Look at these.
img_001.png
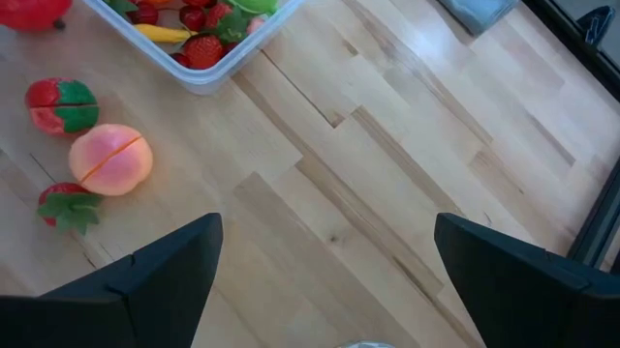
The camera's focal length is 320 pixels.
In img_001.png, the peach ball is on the left.
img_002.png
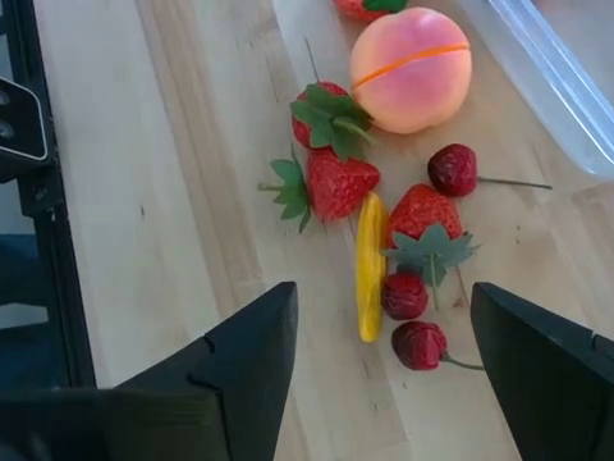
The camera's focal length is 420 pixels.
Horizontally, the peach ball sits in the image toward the right.
